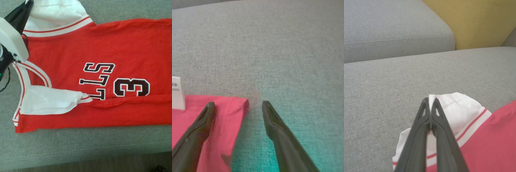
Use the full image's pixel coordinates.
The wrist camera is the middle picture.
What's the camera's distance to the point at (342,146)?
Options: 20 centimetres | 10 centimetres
10 centimetres
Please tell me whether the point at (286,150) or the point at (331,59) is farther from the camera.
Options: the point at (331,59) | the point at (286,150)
the point at (331,59)
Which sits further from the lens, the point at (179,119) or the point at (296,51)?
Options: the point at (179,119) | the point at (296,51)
the point at (296,51)
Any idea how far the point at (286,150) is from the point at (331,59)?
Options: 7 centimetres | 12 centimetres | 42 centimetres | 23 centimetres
12 centimetres
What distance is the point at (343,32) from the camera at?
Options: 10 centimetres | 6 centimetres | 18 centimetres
18 centimetres
